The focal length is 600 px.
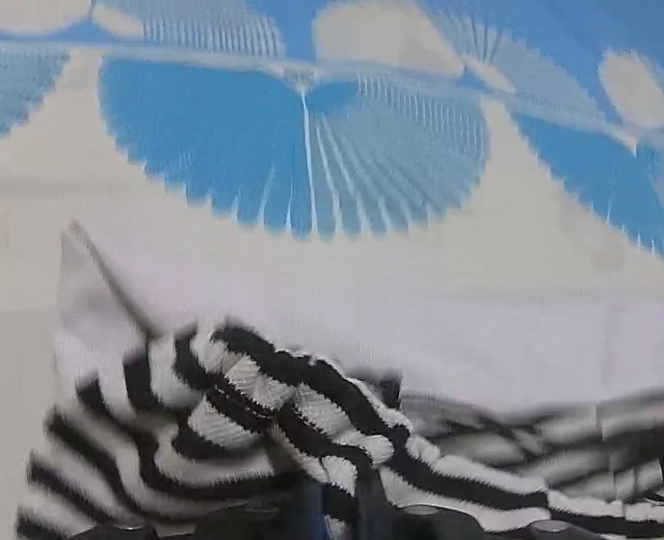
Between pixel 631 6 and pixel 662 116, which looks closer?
pixel 662 116

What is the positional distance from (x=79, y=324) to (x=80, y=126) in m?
0.135

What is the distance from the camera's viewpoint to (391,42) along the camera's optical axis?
458mm

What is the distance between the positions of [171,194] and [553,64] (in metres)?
0.412

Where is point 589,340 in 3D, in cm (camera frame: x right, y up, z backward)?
(14.1, -3.6, -30.4)

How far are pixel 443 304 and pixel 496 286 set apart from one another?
39 millimetres

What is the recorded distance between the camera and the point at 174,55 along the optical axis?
1.214 ft

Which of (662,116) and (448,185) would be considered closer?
(448,185)

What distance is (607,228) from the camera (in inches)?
15.10

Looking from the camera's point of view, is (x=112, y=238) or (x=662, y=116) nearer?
(x=112, y=238)

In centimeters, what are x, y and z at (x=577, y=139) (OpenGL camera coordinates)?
(19.9, 11.0, -45.1)

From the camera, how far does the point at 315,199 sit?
0.320 m

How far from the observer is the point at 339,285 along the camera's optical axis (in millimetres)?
286

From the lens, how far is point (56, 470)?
0.612ft

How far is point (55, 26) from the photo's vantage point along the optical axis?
1.174 ft

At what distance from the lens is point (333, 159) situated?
1.132 ft

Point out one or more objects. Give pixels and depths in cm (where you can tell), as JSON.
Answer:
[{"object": "black-and-white striped garment", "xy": [517, 466]}, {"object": "bedspread", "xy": [275, 162], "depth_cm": 33.1}, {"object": "white garment", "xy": [517, 347], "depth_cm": 28.8}]

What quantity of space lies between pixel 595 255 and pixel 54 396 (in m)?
0.321
